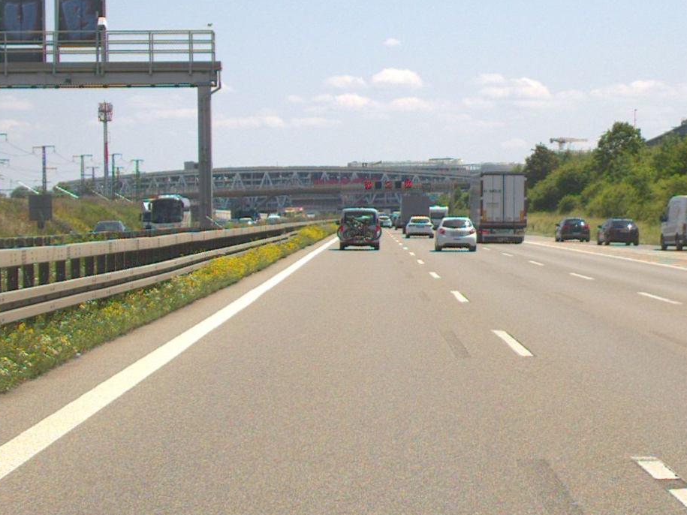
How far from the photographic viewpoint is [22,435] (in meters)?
17.4

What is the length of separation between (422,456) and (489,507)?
9.39 feet

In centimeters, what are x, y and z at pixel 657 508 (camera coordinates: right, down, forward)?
(163, 129, 1329)

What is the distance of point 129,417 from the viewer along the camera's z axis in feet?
62.4

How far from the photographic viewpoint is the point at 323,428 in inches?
718

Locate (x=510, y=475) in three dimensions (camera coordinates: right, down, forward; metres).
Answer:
(0.97, 1.25, 14.86)

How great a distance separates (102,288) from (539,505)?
1886 cm

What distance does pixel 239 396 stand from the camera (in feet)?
69.2

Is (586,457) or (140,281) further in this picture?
(140,281)

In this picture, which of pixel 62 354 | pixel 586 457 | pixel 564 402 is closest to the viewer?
pixel 586 457

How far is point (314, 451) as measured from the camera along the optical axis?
1641 cm

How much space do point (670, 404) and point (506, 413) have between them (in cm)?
173

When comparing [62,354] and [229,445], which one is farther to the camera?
[62,354]

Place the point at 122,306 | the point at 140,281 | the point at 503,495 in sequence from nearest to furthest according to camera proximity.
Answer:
1. the point at 503,495
2. the point at 122,306
3. the point at 140,281

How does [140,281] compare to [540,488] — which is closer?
[540,488]

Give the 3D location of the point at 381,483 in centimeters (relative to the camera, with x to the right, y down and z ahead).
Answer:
(21, 126, 1448)

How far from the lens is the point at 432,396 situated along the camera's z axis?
21230 mm

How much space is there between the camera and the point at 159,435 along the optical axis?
1753 cm

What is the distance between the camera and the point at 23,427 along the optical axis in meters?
18.1

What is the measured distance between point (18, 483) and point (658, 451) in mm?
4374

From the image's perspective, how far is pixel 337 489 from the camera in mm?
14170

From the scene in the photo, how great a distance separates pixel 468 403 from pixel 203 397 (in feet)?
7.34

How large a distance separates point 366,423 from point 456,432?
0.93m
